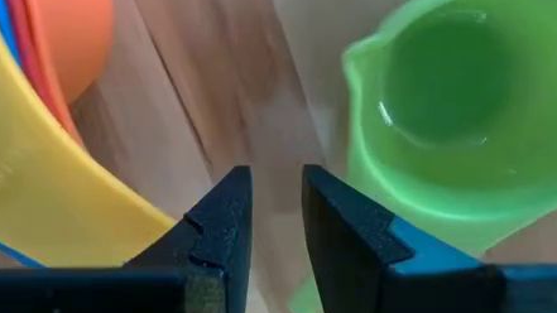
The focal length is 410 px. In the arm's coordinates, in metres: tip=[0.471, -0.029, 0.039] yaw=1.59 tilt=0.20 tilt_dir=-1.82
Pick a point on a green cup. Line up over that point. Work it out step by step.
Green cup: at (493, 119)
Spot straight below the gripper: (293, 130)
Gap right in the image ≈ 0.061 m
Gap up in the image ≈ 0.011 m
Image right, in the arm's axes = (cos(yaw), sin(yaw)) = (cos(1.59), sin(1.59)) = (-0.019, 1.000)
Image up, in the arm's axes = (-sin(yaw), cos(yaw)) = (-1.000, -0.019)
Move = gap right × image right + gap up × image up = 0.061 × (-0.019, 1.000) + 0.011 × (-1.000, -0.019) = (-0.012, 0.061) m
Target = tip + move = (0.471, -0.029) + (-0.012, 0.061) = (0.459, 0.032) m
Length of the move = √((-0.012)² + 0.061²) = 0.062 m
Lined up before moving (within 0.02 m)? 0.062 ≥ 0.02, so no
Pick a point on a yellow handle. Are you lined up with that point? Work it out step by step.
Yellow handle: at (20, 186)
Spot straight below the gripper: (293, 130)
Gap right in the image ≈ -0.058 m
Gap up in the image ≈ 0.006 m, after correcting for the viewing angle (in raw pixels, the point is below the landing spot)
Image right, in the arm's axes = (cos(yaw), sin(yaw)) = (cos(1.59), sin(1.59)) = (-0.019, 1.000)
Image up, in the arm's axes = (-sin(yaw), cos(yaw)) = (-1.000, -0.019)
Move = gap right × image right + gap up × image up = -0.058 × (-0.019, 1.000) + 0.006 × (-1.000, -0.019) = (-0.005, -0.058) m
Target = tip + move = (0.471, -0.029) + (-0.005, -0.058) = (0.466, -0.087) m
Length of the move = √((-0.005)² + (-0.058)²) = 0.058 m
Lined up (within 0.02 m)? 0.058 ≥ 0.02, so no
